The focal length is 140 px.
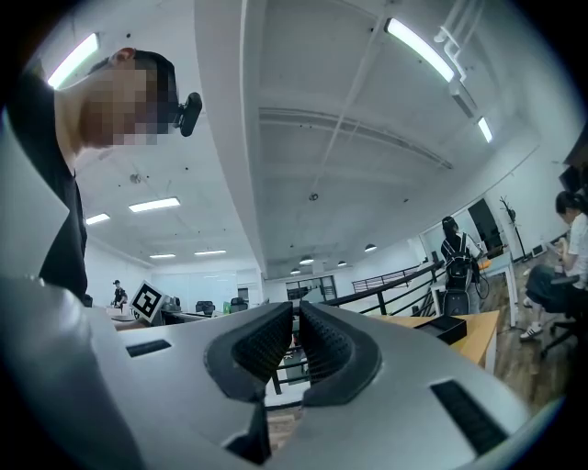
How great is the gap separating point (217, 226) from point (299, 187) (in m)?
3.30

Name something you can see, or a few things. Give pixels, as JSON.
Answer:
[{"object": "open box", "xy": [443, 328]}]

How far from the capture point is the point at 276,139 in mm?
2098

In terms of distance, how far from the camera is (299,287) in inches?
295.37

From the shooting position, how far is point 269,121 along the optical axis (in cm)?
172.4

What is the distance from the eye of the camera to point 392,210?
507.2 cm

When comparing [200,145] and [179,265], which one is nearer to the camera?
[200,145]

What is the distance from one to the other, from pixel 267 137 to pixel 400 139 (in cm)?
254.8

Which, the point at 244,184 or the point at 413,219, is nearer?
the point at 244,184

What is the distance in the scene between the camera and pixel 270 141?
6.988ft

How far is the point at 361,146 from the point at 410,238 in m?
5.01

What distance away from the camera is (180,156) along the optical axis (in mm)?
2034

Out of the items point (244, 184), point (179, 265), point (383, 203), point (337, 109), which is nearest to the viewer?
point (244, 184)

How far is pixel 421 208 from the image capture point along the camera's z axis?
171.73 inches

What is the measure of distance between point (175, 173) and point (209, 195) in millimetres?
1039

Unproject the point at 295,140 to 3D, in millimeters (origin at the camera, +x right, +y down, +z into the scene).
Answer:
(11, -1625, 2181)

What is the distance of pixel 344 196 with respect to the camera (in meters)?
3.93

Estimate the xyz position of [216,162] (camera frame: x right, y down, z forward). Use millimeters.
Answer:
(-1590, -1430, 2429)
